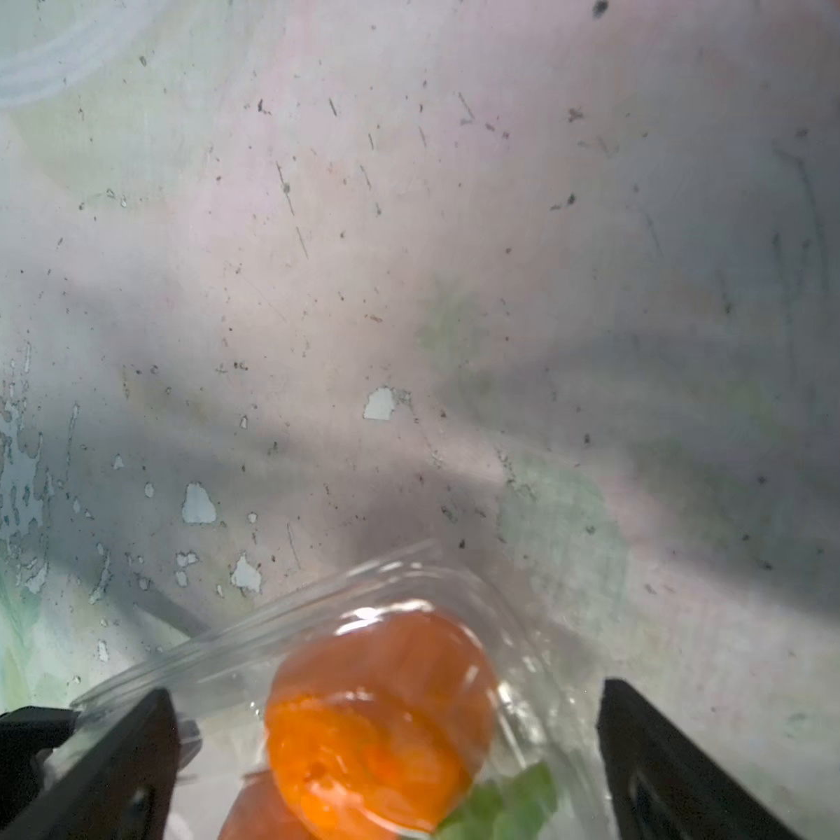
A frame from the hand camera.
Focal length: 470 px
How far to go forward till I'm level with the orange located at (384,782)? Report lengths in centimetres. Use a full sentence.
Moving straight along its axis, the tool tip reaches the level of the orange located at (384,782) after 0.9 cm.
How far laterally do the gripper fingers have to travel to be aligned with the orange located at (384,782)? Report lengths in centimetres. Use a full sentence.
The horizontal offset in the image from the tool tip to the orange located at (384,782) is 0.2 cm to the right.
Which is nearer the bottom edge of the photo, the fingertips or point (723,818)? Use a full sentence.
Point (723,818) is nearer the bottom of the photo than the fingertips.
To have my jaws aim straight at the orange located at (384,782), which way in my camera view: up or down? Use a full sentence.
Going by the hand-eye camera, the hand must shift toward the orange located at (384,782) down.
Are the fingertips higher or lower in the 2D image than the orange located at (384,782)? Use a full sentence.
The fingertips are higher in the 2D image.
